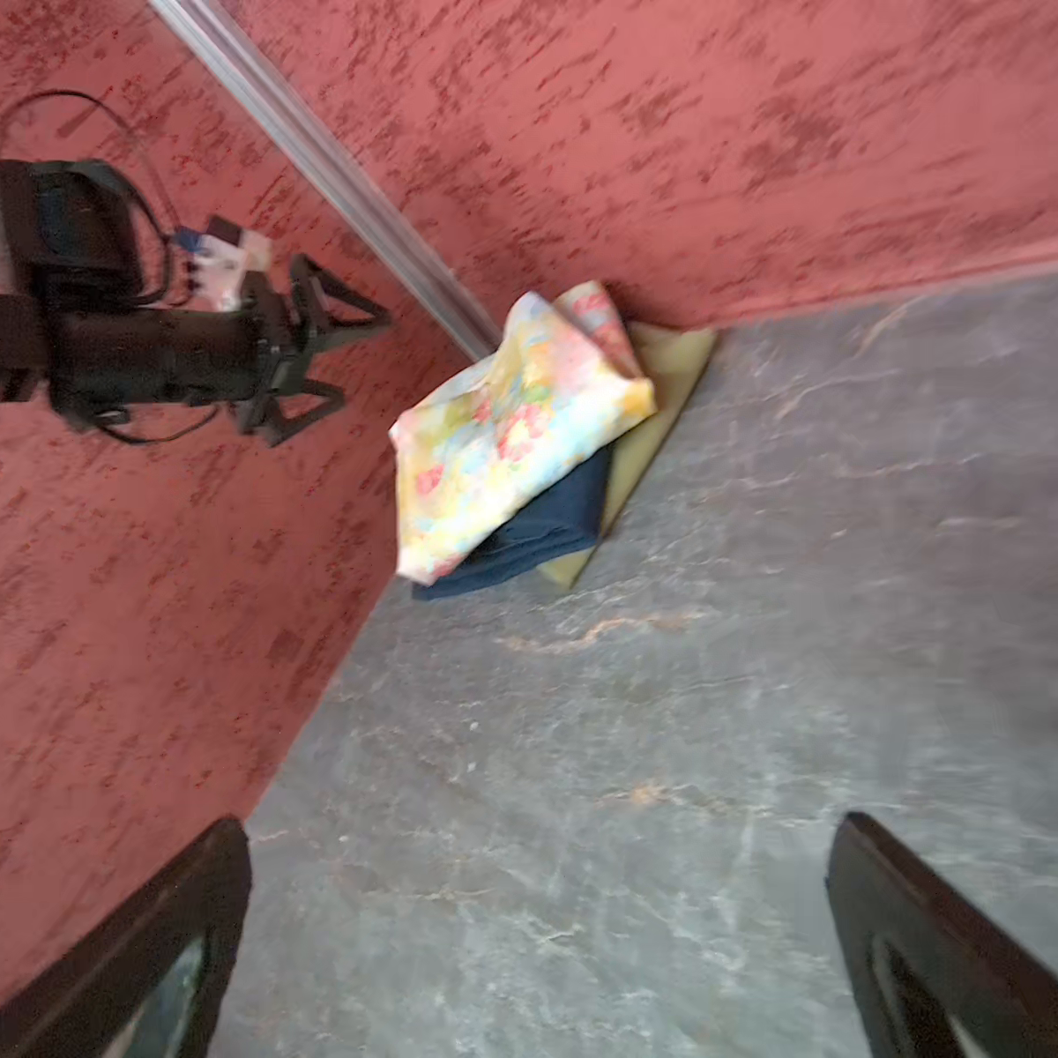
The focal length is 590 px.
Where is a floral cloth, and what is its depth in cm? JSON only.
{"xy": [537, 406], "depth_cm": 44.1}
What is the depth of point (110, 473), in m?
0.542
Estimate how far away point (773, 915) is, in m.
0.264
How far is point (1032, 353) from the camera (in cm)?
32.5
